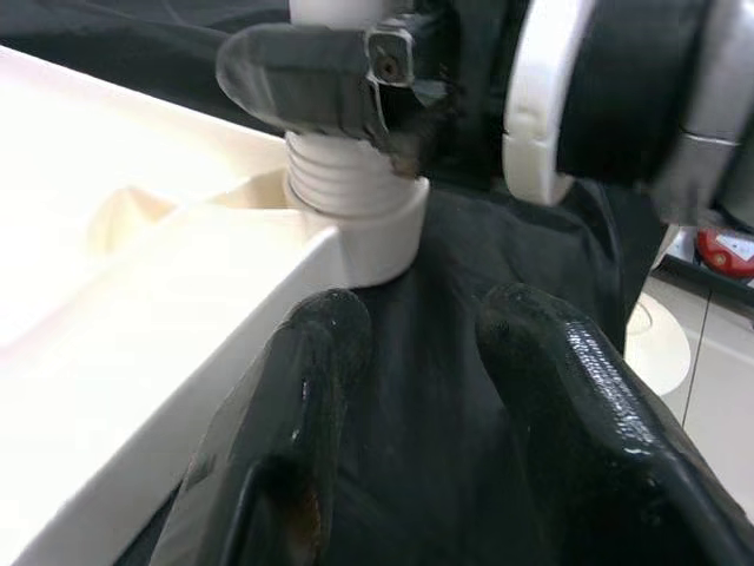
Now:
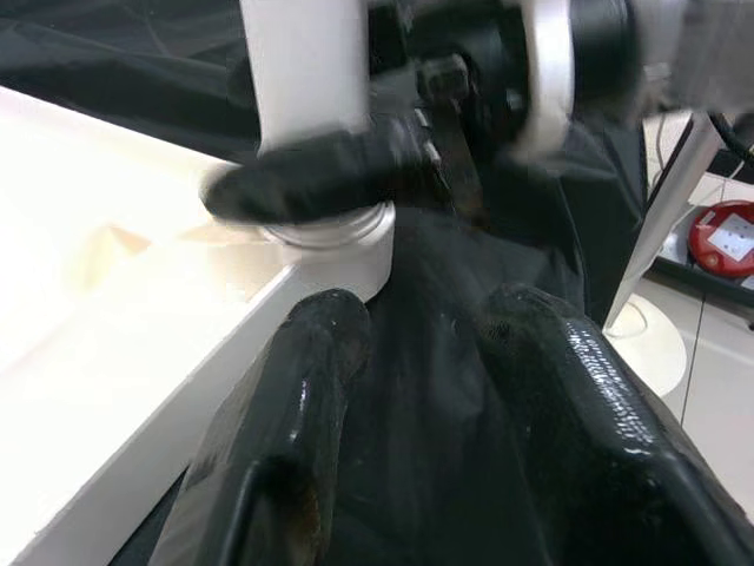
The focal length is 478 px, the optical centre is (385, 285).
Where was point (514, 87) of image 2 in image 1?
moved
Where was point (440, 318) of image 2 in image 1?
[471, 301]
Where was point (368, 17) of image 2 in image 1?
out of view
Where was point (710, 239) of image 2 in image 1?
[719, 239]
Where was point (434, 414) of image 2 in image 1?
[468, 400]
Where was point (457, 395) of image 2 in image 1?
[492, 381]
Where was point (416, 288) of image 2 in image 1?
[445, 269]
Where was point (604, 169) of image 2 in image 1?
hidden
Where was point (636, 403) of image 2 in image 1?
on the gripper
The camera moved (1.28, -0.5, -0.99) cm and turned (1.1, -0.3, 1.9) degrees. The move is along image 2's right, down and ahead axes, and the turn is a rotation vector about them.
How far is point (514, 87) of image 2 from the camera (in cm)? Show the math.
Same point in image 1: it moved, so can't triangulate
Estimated depth ≈ 13.5 cm
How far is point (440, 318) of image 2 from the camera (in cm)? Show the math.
Same point in image 1: (471, 301)
Lens distortion: small
With the camera's turn undone = (471, 301) rotated by (-1.1, 0.3, -1.9) degrees = (474, 307)
Shift in x = 474 − 440 = 34 px
Pixels from centre = 474 − 385 = 89 px
Depth = (focal length × move right − pixels from centre × move ahead) / shift = (478 × 1.28 − 89 × (-0.99)) / 34 = (611.84 − (-88.11)) / 34 = 699.95 / 34 = 20.6 cm
